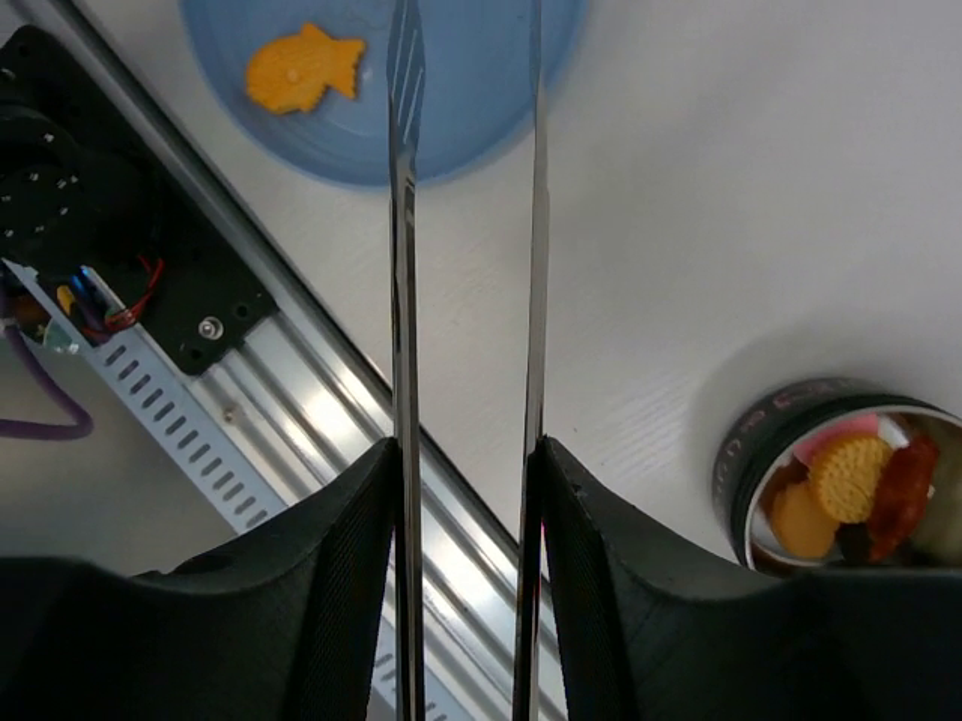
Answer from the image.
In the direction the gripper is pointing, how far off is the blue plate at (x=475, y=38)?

0.232 m along the approach axis.

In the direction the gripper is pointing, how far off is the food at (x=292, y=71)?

0.219 m along the approach axis.

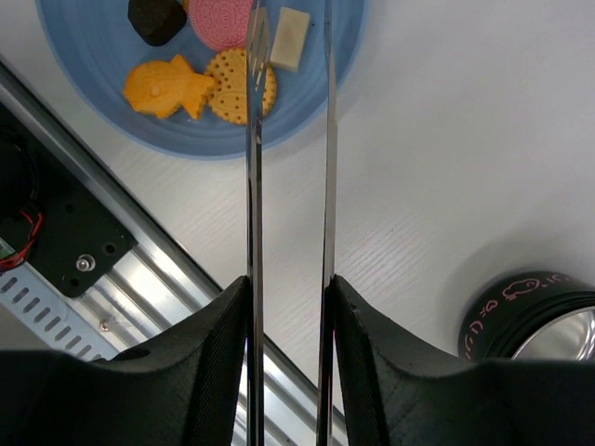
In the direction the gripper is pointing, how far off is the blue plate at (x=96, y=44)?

0.161 m along the approach axis.

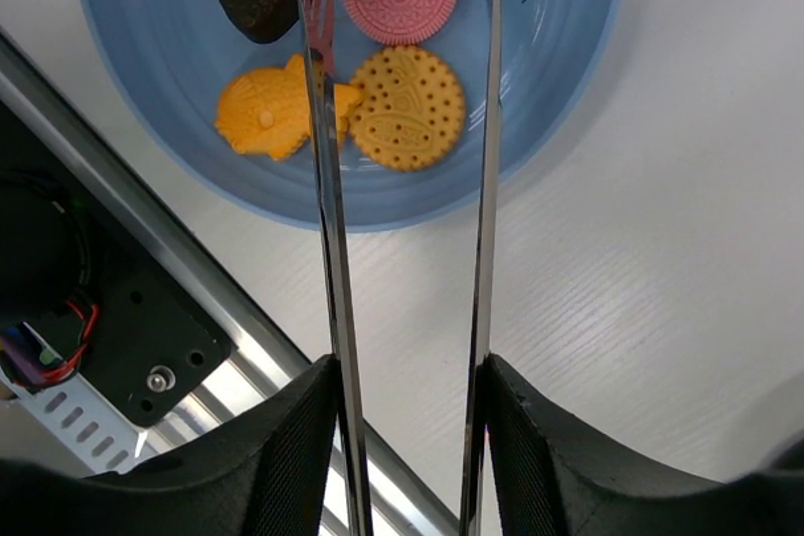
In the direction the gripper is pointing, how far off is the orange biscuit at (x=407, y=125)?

0.097 m along the approach axis.

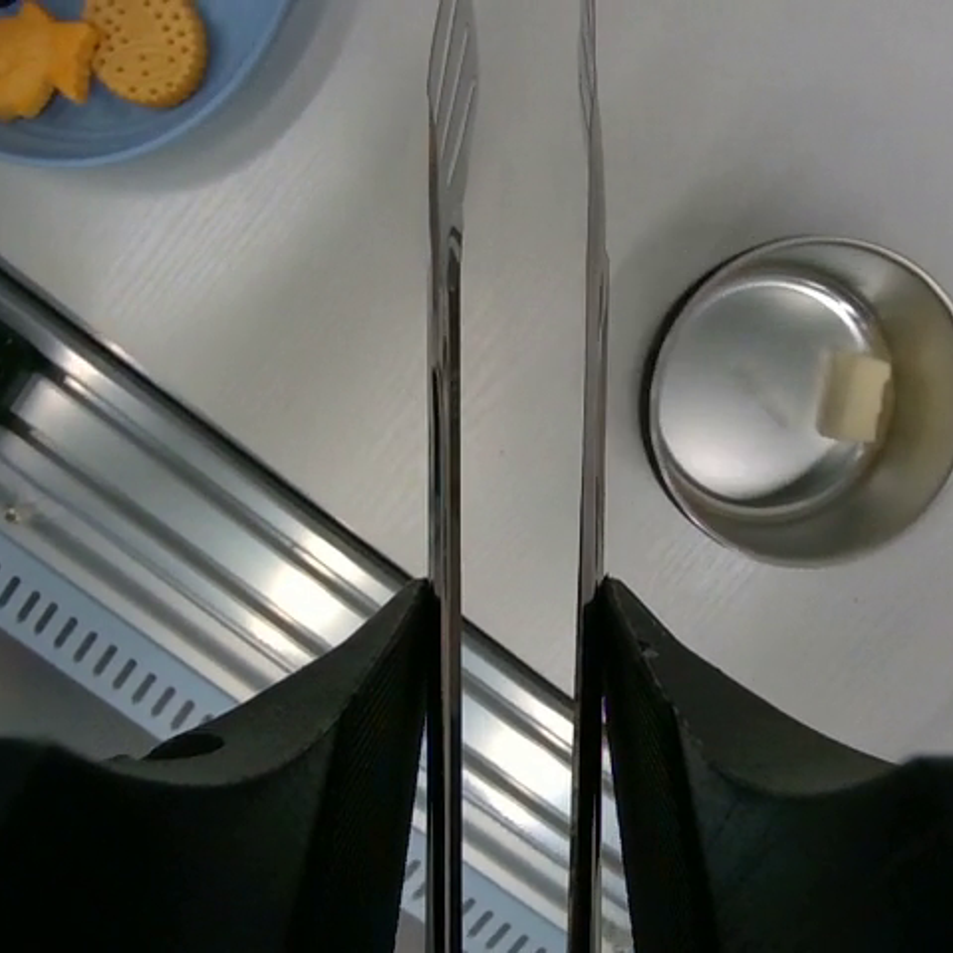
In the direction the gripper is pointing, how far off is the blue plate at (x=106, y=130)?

0.234 m along the approach axis.

